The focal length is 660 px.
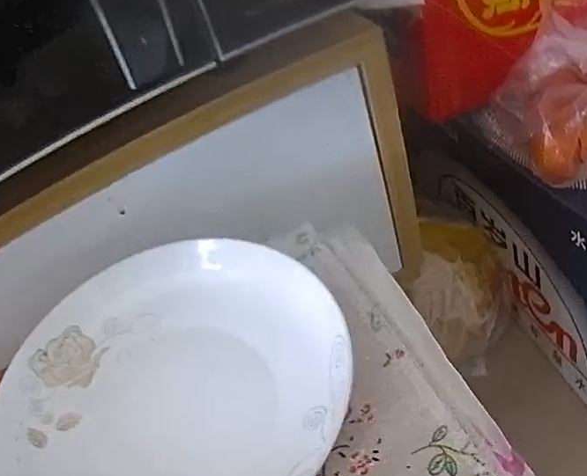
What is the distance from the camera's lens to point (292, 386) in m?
0.283

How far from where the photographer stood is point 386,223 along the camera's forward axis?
422mm

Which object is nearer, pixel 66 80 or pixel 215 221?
pixel 66 80

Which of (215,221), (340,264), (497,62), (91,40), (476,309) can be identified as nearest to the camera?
(91,40)

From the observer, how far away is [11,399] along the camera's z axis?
292 mm

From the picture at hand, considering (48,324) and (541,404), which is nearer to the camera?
(48,324)

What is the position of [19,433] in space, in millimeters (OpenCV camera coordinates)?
(-131, 90, 284)

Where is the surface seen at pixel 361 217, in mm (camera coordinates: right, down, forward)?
(42, -13, 408)

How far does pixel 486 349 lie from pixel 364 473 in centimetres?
41.8

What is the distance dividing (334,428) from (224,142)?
0.164 meters

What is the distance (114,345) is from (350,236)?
0.136m

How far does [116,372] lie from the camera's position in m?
0.314

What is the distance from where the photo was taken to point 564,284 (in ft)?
1.623

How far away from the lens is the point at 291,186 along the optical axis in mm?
370

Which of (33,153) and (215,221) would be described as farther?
(215,221)

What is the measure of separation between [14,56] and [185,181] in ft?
0.422

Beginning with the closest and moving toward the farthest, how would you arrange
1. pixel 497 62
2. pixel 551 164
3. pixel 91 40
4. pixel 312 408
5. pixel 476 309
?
1. pixel 91 40
2. pixel 312 408
3. pixel 551 164
4. pixel 497 62
5. pixel 476 309

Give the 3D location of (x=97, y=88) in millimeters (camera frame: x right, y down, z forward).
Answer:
(-77, -61, 251)

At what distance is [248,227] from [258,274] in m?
0.062

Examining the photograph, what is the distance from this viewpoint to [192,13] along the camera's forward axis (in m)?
0.247

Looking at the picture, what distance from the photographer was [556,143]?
16.85 inches

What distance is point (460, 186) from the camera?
60.0 cm

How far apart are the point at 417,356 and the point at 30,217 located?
0.656 feet
